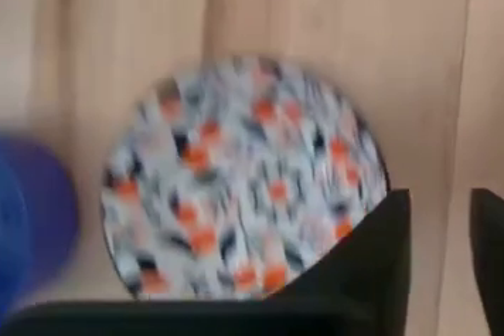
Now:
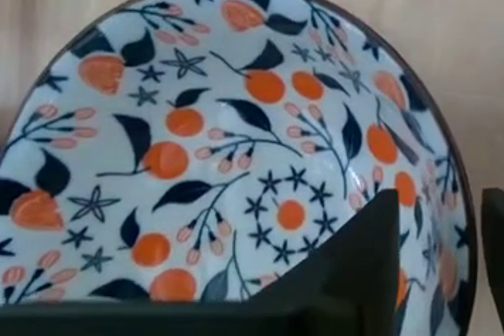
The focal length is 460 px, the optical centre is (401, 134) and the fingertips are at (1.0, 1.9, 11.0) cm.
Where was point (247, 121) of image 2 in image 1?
[249, 135]
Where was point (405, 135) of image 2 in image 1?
[352, 146]
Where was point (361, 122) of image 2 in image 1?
[325, 135]
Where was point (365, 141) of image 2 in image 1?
[327, 146]
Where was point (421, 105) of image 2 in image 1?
[363, 127]
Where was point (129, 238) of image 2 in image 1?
[174, 206]
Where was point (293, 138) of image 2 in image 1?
[280, 145]
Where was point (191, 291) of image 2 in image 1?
[213, 240]
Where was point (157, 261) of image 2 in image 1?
[191, 221]
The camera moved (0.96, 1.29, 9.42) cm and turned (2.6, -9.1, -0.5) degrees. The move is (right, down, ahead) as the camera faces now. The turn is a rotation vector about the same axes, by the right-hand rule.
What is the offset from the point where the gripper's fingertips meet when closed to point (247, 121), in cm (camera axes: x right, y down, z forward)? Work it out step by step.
Same point in image 1: (249, 135)
Lens distortion: small
Without the rotation = (249, 135) rotated by (-2.6, 9.1, 0.5) degrees = (326, 155)
Disparity in x = 326 − 247 = 79 px
Pixels from centre = 326 − 401 = -75 px
Depth = (focal length × move right − pixels from centre × move ahead) ÷ disparity = (460 × 0.96 − (-75) × 9.42) ÷ 79 = (441.6 − (-706.5)) ÷ 79 = 1148.1 ÷ 79 = 14.5 cm
Right of the camera = (x − centre x) × depth ÷ focal length = (247 − 401) × 14.5 ÷ 460 = -4.9 cm
Down from the camera = (y − centre y) × depth ÷ focal length = (121 − 134) × 14.5 ÷ 460 = -0.4 cm
From the fingertips = (right, down, depth) − fingertips = (-4.9, -0.4, 14.5) − (1.0, 1.9, 11.0) = (-5.9, -2.3, 3.5) cm
Is that point where the fingertips would close? no
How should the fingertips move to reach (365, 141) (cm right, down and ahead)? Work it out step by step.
Same point in image 1: (327, 146)
Lens distortion: small
Without the rotation = (327, 146) rotated by (-2.6, 9.1, 0.5) degrees = (400, 166)
Disparity in x = 400 − 365 = 35 px
Pixels from centre = 400 − 401 = -1 px
Depth = (focal length × move right − pixels from centre × move ahead) ÷ disparity = (460 × 0.96 − (-1) × 9.42) ÷ 35 = (441.6 − (-9.42)) ÷ 35 = 451.02 ÷ 35 = 12.9 cm
Right of the camera = (x − centre x) × depth ÷ focal length = (365 − 401) × 12.9 ÷ 460 = -1.0 cm
Down from the camera = (y − centre y) × depth ÷ focal length = (141 − 134) × 12.9 ÷ 460 = 0.2 cm
From the fingertips = (right, down, depth) − fingertips = (-1.0, 0.2, 12.9) − (1.0, 1.9, 11.0) = (-2.0, -1.7, 1.9) cm
Is that point where the fingertips would close? no
